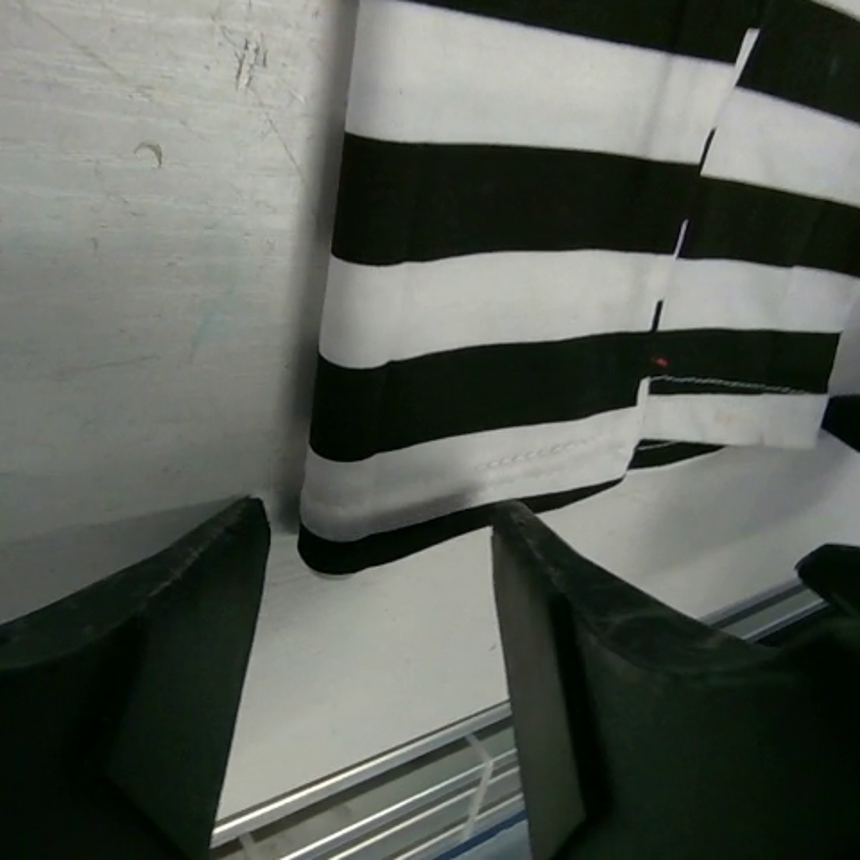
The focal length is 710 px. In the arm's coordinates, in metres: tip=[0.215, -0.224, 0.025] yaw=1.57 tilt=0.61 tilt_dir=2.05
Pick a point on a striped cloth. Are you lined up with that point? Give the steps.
Striped cloth: at (619, 214)
Where the gripper would land if lowered vertically: (375, 515)
Gap right in the image ≈ 0.064 m
Gap up in the image ≈ 0.051 m
Image right, in the arm's axes = (cos(yaw), sin(yaw)) = (cos(1.57), sin(1.57)) = (0.001, 1.000)
Image up, in the arm's axes = (-sin(yaw), cos(yaw)) = (-1.000, 0.001)
Move = gap right · image right + gap up · image up = 0.064 · (0.001, 1.000) + 0.051 · (-1.000, 0.001) = (-0.051, 0.064) m
Goal = tip + move = (0.215, -0.224) + (-0.051, 0.064) = (0.164, -0.160) m
Length of the move = √((-0.051)² + 0.064²) = 0.082 m
Lined up (within 0.02 m)? 0.082 ≥ 0.02, so no
